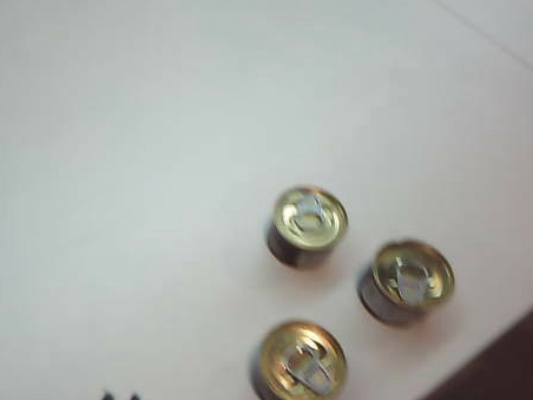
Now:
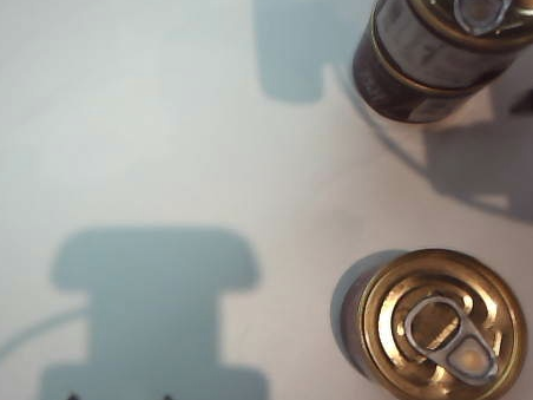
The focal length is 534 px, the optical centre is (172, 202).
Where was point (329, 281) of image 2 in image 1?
[249, 348]
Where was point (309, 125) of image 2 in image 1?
[242, 260]
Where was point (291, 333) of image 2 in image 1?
[225, 378]
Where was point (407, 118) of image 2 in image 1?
[295, 261]
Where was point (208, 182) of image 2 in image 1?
[182, 286]
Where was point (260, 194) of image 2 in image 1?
[212, 295]
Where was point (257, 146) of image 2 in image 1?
[212, 269]
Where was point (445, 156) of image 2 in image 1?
[315, 284]
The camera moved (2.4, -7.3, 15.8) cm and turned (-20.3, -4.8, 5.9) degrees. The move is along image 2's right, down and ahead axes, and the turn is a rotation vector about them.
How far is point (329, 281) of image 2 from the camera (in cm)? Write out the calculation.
Match in image 1: (249, 348)
Lens distortion: small
With the camera's turn undone = (249, 348) rotated by (20.3, 4.8, -5.9) degrees = (298, 145)
Disparity in y = 145 - 281 = -136 px
Pixels from centre = 145 - 202 = -57 px
Depth = (focal length × move down - pixels from centre × move ahead) / disparity = (534 × (-7.3) - (-57) × 15.8) / (-136) = (-3898.2 - (-900.6)) / (-136) = -2997.6 / (-136) = 22.0 cm
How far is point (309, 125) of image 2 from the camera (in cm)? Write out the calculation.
Match in image 1: (242, 260)
Lens distortion: small
With the camera's turn undone = (242, 260) rotated by (20.3, 4.8, -5.9) degrees = (287, 57)
Disparity in y = 57 - 125 = -68 px
Pixels from centre = 57 - 202 = -145 px
Depth = (focal length × move down - pixels from centre × move ahead) / disparity = (534 × (-7.3) - (-145) × 15.8) / (-68) = (-3898.2 - (-2291)) / (-68) = -1607.2 / (-68) = 23.6 cm
